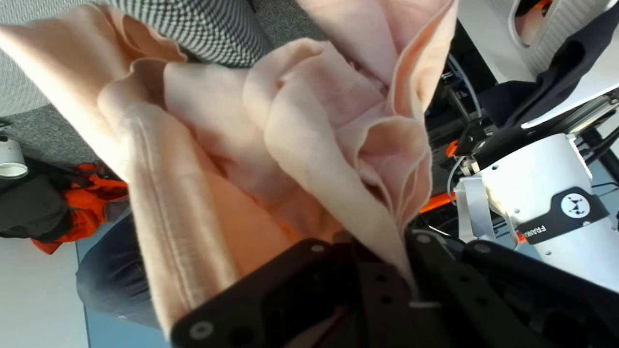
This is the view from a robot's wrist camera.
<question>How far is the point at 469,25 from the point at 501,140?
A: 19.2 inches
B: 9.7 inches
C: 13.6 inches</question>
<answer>B</answer>
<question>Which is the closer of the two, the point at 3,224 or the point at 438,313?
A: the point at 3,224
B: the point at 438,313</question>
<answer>B</answer>
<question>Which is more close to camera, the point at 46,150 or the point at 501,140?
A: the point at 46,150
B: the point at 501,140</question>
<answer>B</answer>
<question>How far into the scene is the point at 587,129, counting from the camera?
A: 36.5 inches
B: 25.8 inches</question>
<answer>B</answer>
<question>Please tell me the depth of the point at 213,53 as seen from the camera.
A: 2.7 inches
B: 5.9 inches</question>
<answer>B</answer>
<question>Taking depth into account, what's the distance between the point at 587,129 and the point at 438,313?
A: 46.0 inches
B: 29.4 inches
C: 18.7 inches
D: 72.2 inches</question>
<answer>B</answer>
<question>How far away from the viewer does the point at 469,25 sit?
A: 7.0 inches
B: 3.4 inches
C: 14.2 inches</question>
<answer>C</answer>
